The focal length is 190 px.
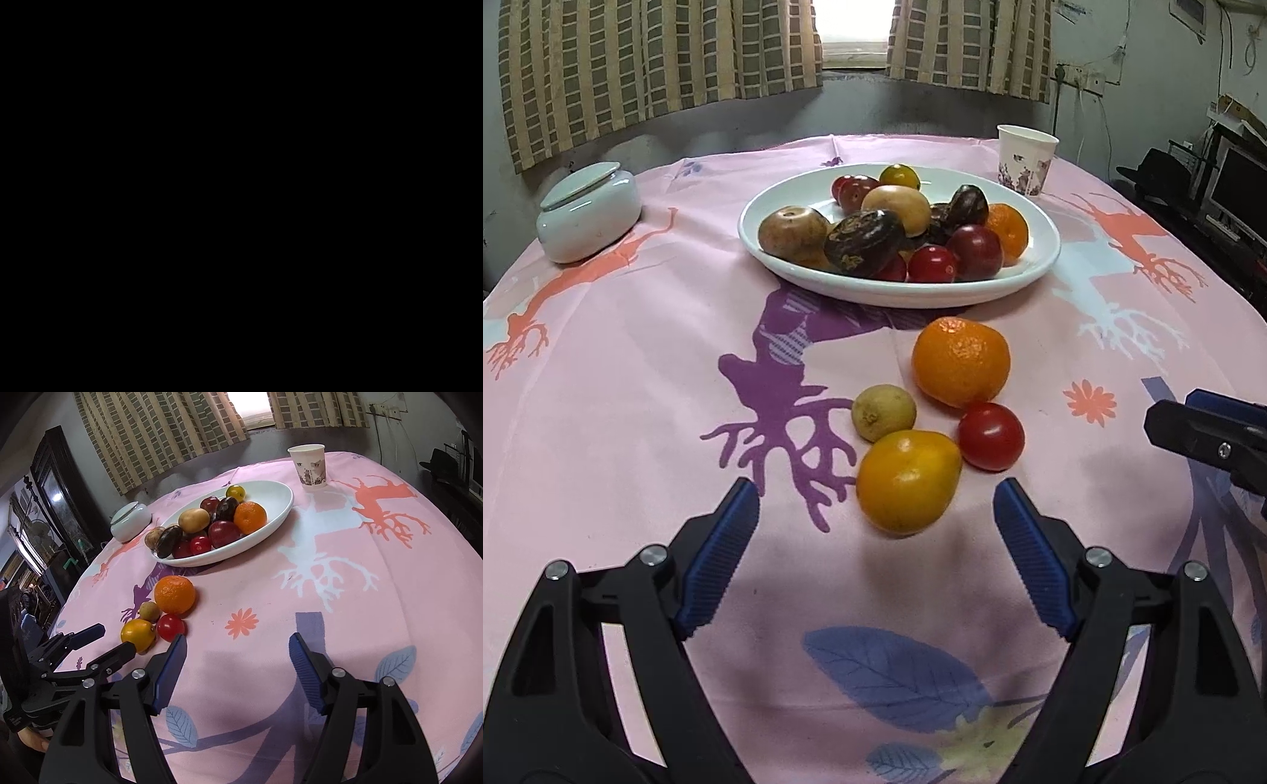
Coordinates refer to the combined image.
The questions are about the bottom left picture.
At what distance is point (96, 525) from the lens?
3.690ft

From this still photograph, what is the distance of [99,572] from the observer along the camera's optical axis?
1.339ft

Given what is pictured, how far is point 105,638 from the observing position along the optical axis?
8.98 inches

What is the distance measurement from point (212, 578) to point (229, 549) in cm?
4.6

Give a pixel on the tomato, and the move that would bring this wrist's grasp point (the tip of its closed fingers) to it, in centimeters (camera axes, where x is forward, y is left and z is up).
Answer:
(170,627), offset (4.4, 6.9, -0.2)

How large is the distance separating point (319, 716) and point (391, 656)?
0.071 m

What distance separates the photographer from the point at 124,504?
1.123m

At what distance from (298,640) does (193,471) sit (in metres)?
1.142

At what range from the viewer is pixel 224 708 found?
12.5 cm

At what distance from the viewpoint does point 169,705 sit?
0.137 m

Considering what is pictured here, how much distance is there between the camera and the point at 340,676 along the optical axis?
7.0cm

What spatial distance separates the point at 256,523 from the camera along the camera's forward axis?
0.741 ft

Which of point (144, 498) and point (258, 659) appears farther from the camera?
point (144, 498)

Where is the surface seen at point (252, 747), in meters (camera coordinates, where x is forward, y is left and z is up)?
(0.098, -0.010, -0.114)

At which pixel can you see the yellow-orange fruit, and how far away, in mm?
[137,633], 172 mm

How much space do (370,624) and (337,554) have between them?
8.8cm

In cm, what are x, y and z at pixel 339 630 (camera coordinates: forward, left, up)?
(13.3, -8.1, -3.4)

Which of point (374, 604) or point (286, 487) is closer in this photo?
point (374, 604)
